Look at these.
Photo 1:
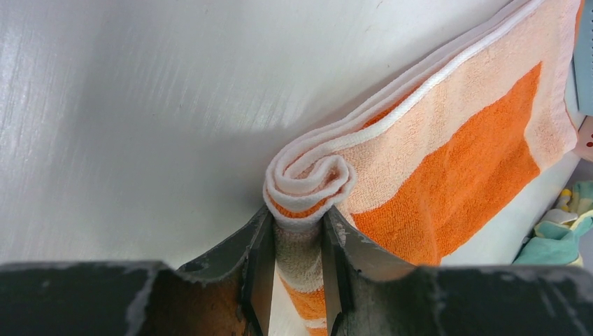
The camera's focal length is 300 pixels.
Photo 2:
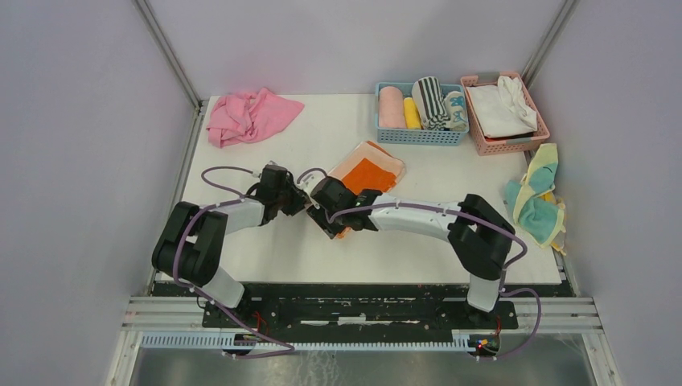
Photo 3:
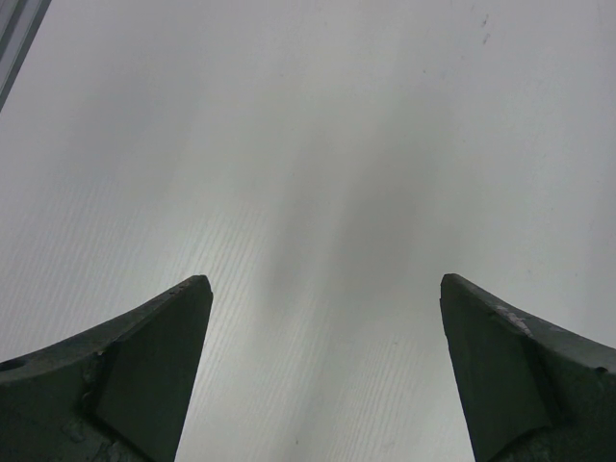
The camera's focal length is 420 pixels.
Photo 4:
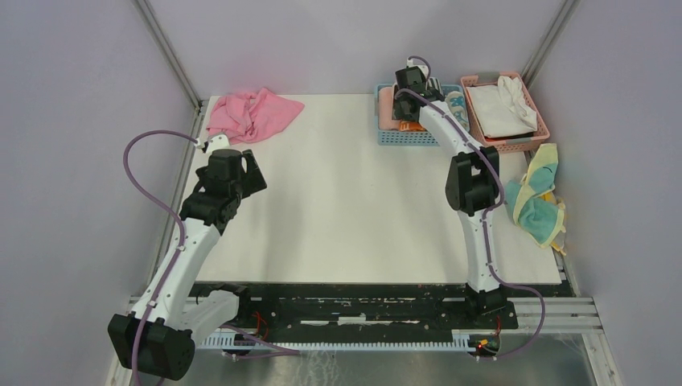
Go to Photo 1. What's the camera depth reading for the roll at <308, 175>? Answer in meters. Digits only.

0.140

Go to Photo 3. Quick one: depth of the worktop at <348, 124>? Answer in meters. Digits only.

0.336

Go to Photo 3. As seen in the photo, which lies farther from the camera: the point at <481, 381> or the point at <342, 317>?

point at <342, 317>

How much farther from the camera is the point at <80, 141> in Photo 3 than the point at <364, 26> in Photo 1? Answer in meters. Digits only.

0.181

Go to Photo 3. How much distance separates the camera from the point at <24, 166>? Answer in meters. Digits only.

0.320

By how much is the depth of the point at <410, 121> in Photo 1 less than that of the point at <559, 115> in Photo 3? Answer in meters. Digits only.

0.178

